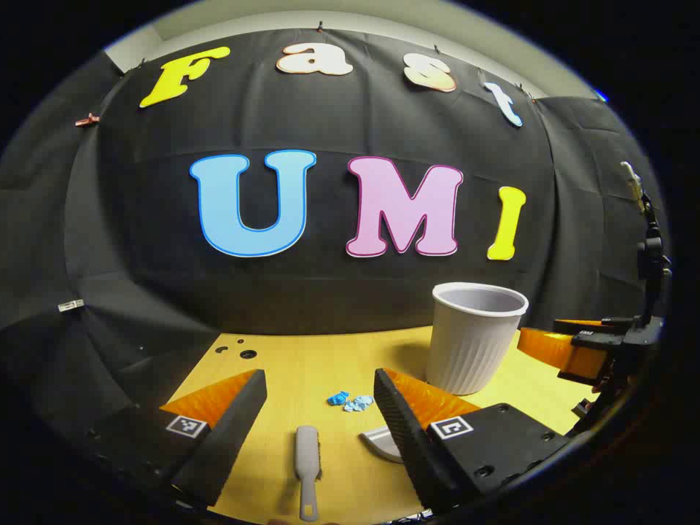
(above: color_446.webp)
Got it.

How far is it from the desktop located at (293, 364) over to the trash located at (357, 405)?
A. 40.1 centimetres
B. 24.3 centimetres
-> B
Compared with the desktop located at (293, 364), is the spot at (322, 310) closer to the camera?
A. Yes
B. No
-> B
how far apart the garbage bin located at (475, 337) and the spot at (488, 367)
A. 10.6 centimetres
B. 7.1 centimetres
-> A
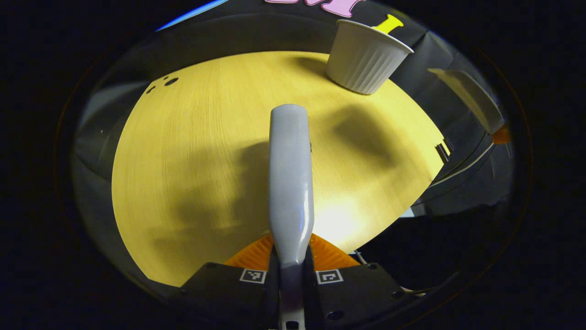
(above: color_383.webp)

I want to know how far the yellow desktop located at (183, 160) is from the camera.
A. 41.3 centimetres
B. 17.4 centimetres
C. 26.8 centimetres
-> B
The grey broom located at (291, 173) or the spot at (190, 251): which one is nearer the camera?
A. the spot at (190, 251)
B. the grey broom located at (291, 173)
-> B
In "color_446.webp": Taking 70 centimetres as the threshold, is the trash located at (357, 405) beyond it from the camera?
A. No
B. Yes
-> A
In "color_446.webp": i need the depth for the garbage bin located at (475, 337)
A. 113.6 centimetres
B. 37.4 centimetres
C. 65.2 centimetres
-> B
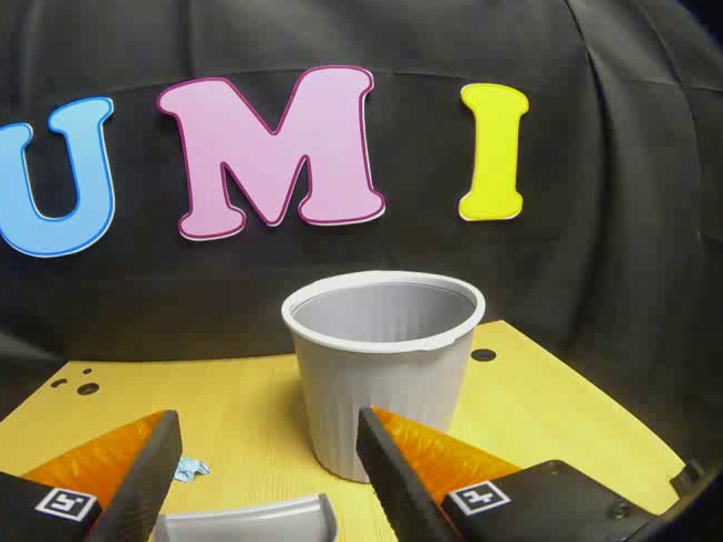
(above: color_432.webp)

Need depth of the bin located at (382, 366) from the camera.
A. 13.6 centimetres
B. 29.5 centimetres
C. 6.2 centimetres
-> B
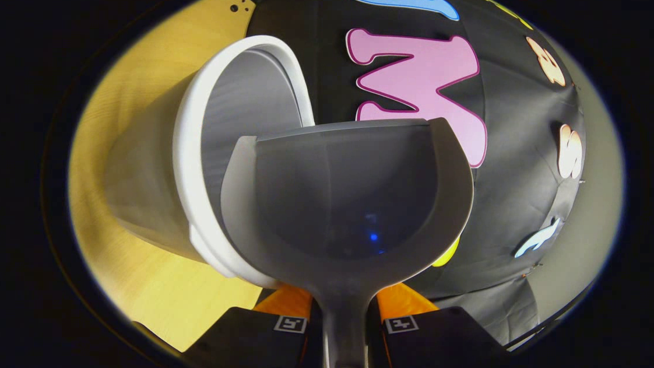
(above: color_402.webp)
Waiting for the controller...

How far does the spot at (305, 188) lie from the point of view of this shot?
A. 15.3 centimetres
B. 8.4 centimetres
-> A
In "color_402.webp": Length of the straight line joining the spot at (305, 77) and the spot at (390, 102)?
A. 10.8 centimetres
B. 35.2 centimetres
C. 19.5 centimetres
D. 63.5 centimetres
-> C
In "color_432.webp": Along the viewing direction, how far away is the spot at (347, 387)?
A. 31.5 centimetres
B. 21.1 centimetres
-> A
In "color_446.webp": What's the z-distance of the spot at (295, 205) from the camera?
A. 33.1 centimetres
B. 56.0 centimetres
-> B
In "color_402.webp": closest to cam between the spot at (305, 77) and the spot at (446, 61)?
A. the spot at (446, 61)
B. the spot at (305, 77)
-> A
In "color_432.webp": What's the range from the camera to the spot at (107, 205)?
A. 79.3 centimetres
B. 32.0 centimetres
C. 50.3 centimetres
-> C
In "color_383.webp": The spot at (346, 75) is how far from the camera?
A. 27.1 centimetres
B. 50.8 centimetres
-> A
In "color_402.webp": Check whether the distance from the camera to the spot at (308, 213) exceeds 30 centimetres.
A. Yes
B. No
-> B
